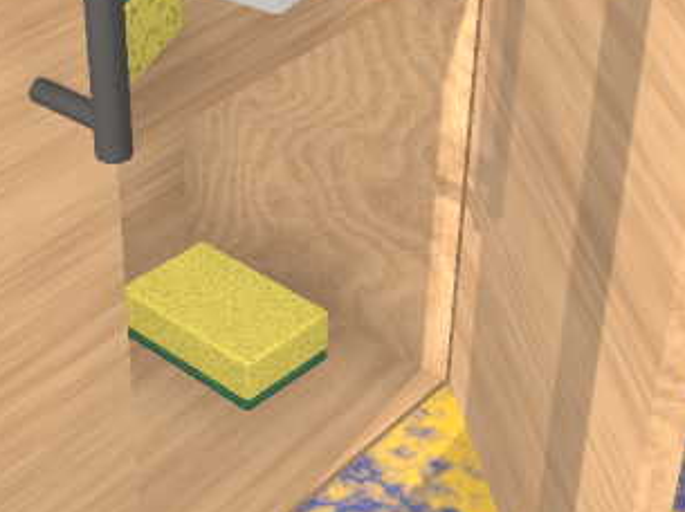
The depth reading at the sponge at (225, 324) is 77.5 cm.
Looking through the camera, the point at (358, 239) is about 78.9 cm away.
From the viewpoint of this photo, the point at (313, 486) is 72.8 cm away.
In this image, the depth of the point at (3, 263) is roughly 47.2 cm.
